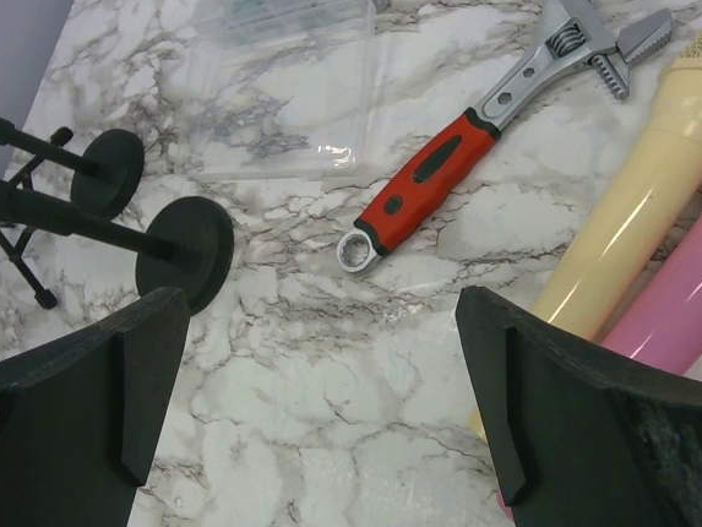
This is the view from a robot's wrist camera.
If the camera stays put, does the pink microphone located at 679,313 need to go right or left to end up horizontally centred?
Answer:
Left
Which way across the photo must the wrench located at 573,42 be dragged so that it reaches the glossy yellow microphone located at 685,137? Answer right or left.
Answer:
Right
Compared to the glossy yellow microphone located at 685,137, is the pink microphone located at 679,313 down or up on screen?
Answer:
Down
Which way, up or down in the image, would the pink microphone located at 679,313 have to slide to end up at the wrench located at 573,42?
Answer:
Up
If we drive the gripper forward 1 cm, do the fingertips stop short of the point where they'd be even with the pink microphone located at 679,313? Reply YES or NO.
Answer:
YES
